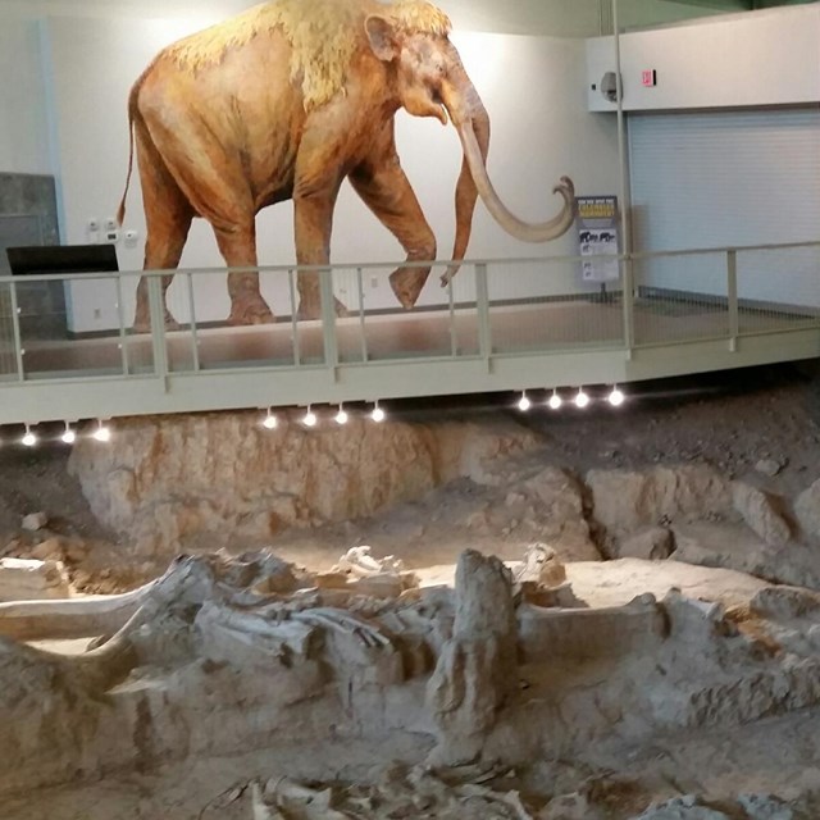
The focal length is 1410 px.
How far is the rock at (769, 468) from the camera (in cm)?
1714.1
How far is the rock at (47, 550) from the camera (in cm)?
1639.1
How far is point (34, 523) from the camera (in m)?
16.875
